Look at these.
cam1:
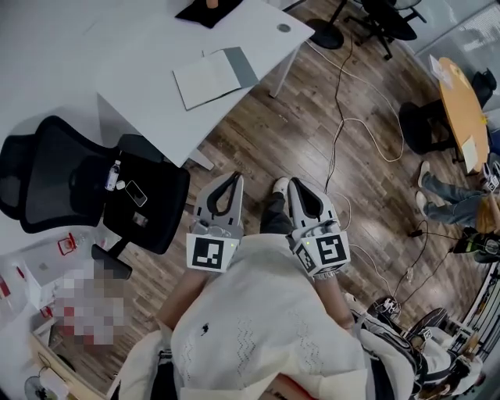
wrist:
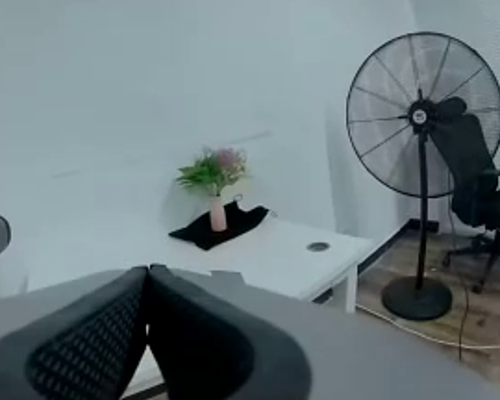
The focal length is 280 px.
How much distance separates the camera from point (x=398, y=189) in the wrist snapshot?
approximately 1.47 m
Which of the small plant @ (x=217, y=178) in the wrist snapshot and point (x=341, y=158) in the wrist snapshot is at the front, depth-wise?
the small plant @ (x=217, y=178) in the wrist snapshot
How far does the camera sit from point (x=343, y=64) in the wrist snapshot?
approximately 1.70 m
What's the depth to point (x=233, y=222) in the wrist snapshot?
approximately 1.10 m
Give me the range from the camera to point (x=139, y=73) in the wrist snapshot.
approximately 0.88 m
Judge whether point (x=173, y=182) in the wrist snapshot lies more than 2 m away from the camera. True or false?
false
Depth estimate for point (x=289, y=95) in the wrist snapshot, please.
approximately 1.39 m
